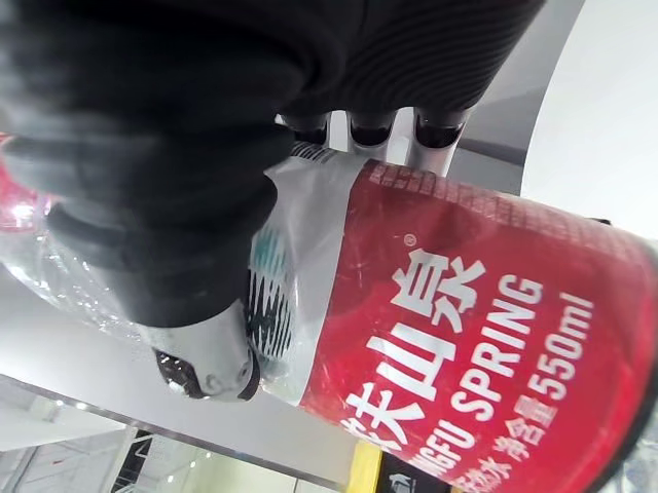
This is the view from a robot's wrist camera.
Measured from the camera, the surface at (392,326) is 7.3 cm away.
For the surface at (377,353) versus the surface at (102,323), closer to the camera is the surface at (377,353).
Of the surface at (260,20) and the surface at (513,401), the one sitting further away is the surface at (513,401).
The z-distance from the camera to the surface at (650,405) is 6.2 cm.
The distance between the lens and the surface at (139,158) is 4.0 cm.
